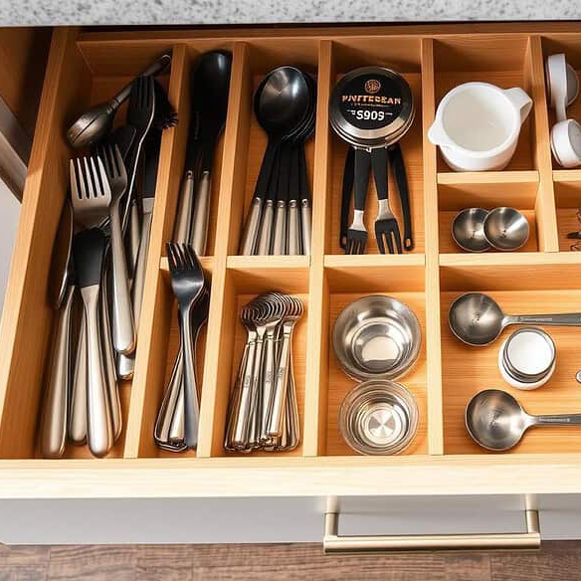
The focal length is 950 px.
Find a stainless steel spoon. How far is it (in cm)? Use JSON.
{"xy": [278, 125], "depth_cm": 96.2}
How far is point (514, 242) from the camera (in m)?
0.94
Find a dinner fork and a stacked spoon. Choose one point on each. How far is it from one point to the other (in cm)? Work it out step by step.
Dinner fork: pixel (185, 299), depth ≈ 86.9 cm
Stacked spoon: pixel (282, 166), depth ≈ 95.9 cm
Offset in the image plane ≈ 15.2 cm
Depth offset = 95.9 - 86.9 = 9.0 cm
Straight-line distance = sqrt(offset in the image plane^2 + depth offset^2) = sqrt(15.2^2 + 9.0^2) = 17.7 cm
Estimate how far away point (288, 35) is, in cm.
95.1
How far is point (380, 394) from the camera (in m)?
0.90
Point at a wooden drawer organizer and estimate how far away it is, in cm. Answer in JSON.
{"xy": [437, 252], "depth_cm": 87.4}
